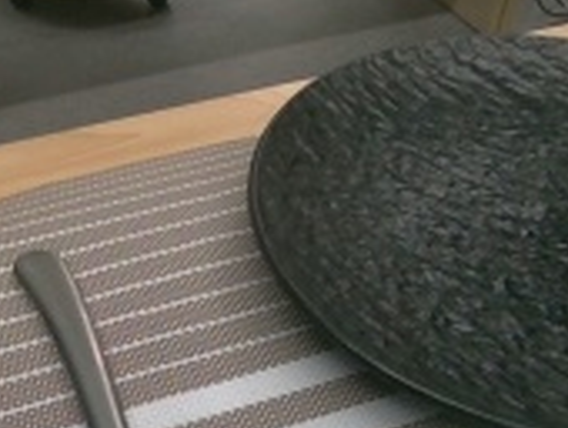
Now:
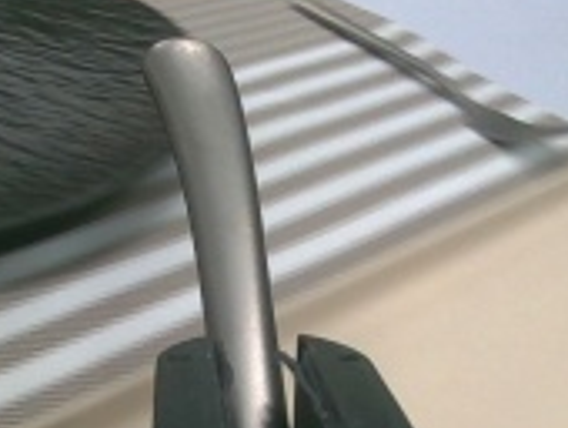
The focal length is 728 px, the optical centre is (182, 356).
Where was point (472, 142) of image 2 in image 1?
out of view
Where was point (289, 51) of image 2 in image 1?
out of view
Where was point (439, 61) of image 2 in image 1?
out of view
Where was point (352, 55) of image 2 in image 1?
out of view
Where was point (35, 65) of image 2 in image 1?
out of view
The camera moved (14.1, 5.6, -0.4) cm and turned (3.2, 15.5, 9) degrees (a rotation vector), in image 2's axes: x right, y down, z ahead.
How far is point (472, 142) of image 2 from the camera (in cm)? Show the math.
In image 1: out of view, so can't triangulate
Estimated depth ~ 30.5 cm
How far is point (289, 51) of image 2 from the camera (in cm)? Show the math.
In image 1: out of view, so can't triangulate
Estimated depth ~ 35.5 cm
